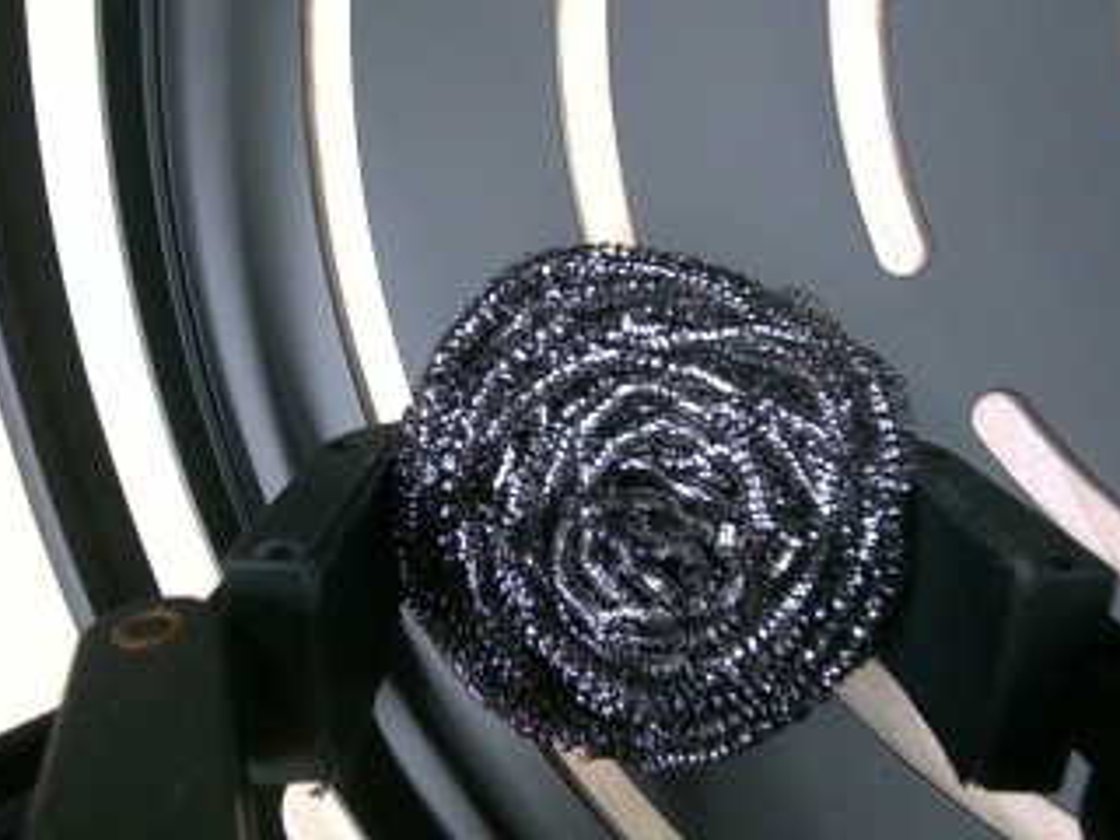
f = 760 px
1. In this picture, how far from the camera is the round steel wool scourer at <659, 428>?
Close to 2.5 inches.
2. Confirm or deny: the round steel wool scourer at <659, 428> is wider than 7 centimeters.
no
